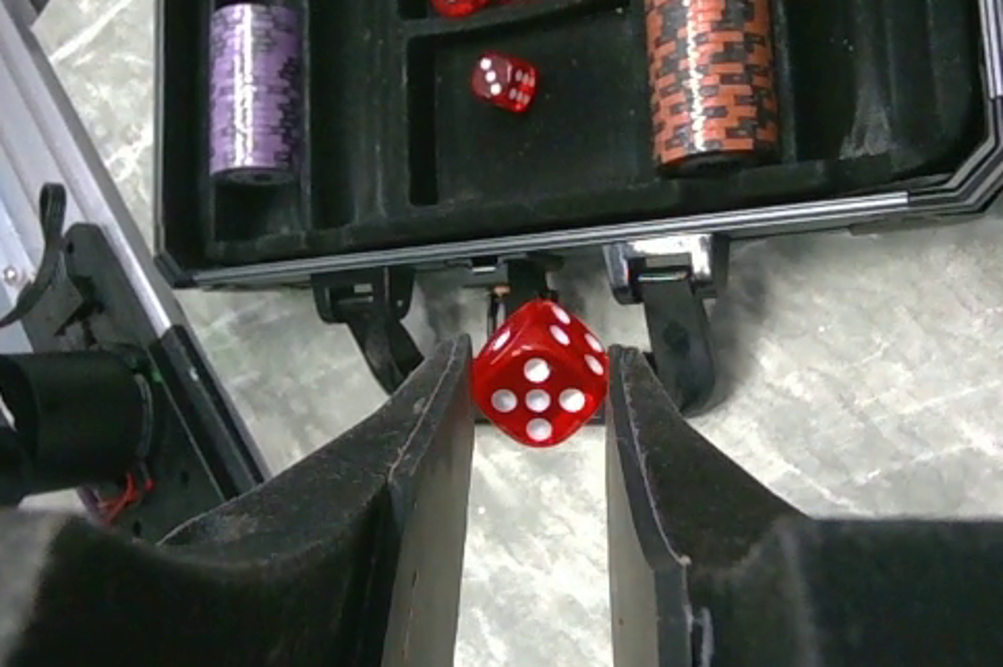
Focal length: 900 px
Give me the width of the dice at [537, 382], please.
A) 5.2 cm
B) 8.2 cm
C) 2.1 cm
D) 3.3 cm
C) 2.1 cm

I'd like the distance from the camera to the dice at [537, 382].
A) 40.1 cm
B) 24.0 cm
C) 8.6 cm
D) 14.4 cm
D) 14.4 cm

